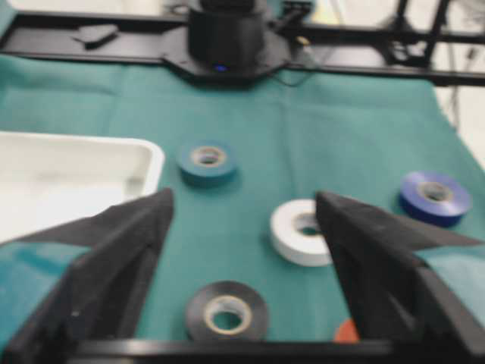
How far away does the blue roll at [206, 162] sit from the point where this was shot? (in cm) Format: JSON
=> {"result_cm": 57}
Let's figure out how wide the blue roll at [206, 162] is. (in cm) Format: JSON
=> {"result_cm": 7}
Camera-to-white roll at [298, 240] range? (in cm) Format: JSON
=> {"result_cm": 47}
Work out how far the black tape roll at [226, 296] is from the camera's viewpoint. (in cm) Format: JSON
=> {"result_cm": 41}
